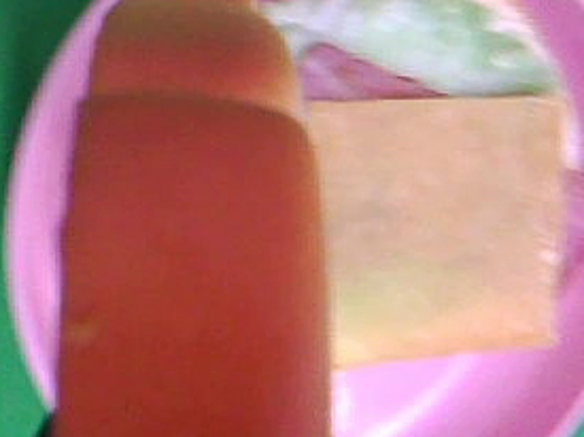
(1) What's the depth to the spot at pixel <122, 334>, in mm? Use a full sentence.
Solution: The z-distance from the camera to the spot at pixel <122, 334> is 65mm.
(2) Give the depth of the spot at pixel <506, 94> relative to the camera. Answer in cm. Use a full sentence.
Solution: The camera sees the spot at pixel <506, 94> at a depth of 33.6cm.
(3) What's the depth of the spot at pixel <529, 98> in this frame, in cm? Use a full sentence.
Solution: Seen from the camera, the spot at pixel <529, 98> lies at a depth of 33.3cm.
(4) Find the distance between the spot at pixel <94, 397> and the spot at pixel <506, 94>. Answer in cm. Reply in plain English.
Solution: Straight-line distance, the spot at pixel <94, 397> to the spot at pixel <506, 94>: 28.7cm.
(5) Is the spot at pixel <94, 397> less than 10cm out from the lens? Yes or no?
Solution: yes
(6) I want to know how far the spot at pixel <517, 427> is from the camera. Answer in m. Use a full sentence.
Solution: Relative to the camera, the spot at pixel <517, 427> sits at a depth of 0.356m.
